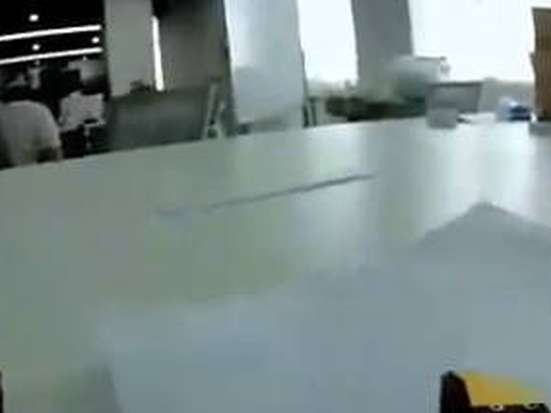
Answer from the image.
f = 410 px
viewer distance to the spot at column 30, row 243 (centimeters): 32.1
deeper object, the spot at column 437, row 390 vs the spot at column 229, row 90: spot at column 229, row 90
the spot at column 293, row 45 observed depth (centimeters): 191.4
measured depth of the spot at column 536, row 187 (centimeters): 42.6
more distant: the spot at column 433, row 136 or the spot at column 266, row 229: spot at column 433, row 136
line length the spot at column 229, row 90 to the spot at column 266, row 229 (centimeters): 99.7
